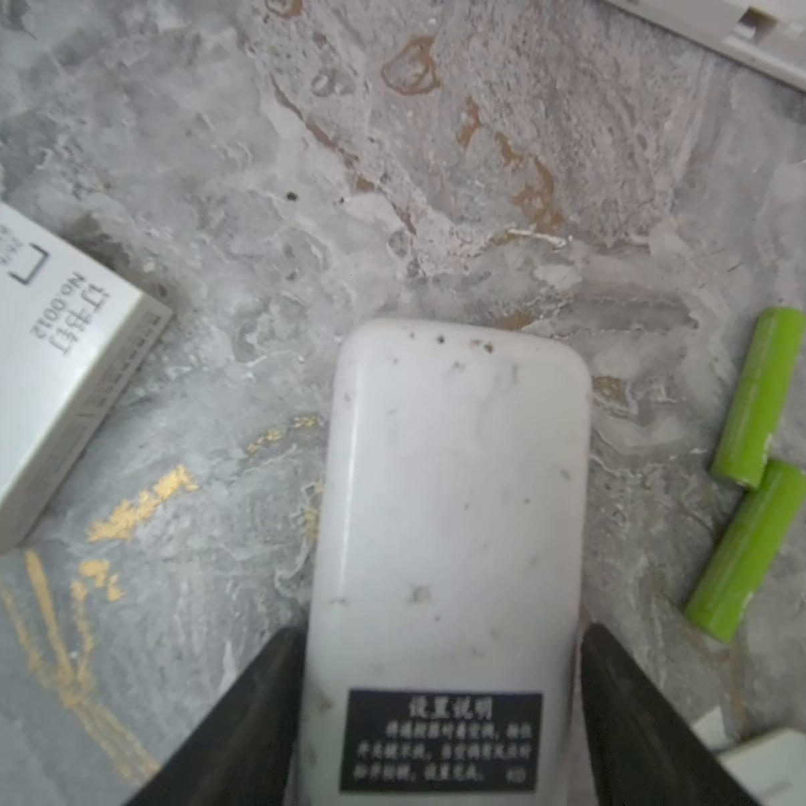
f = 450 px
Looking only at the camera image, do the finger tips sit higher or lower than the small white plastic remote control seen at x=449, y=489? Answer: lower
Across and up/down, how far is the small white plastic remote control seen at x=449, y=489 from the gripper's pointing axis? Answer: 0.3 cm right; 3.4 cm up
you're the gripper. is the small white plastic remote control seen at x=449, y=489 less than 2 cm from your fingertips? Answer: no
